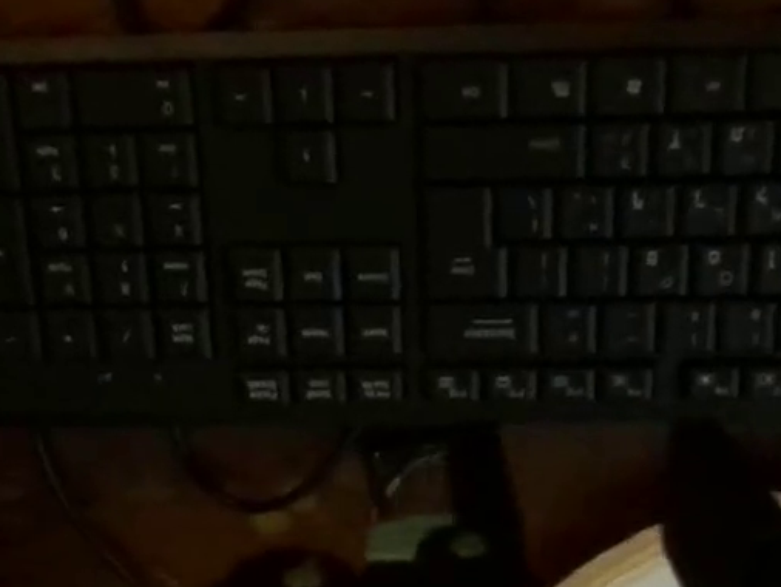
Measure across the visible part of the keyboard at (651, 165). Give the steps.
Actual size ≈ 12.5 cm
Edges: (649, 26), (655, 417)
Apparent size = √((655 - 649)² + (417 - 26)²) = 391 px
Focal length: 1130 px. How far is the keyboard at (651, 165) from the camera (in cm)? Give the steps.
Depth = focal length × actual size / apparent size = 1130 × 12.5 / 391 = 36.1 cm
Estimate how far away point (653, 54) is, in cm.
33.9
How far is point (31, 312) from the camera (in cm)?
37.6
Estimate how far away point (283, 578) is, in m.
0.119
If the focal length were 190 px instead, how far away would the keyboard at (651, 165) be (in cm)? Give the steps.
Depth = focal length × actual size / apparent size = 190 × 12.5 / 391 = 6.1 cm
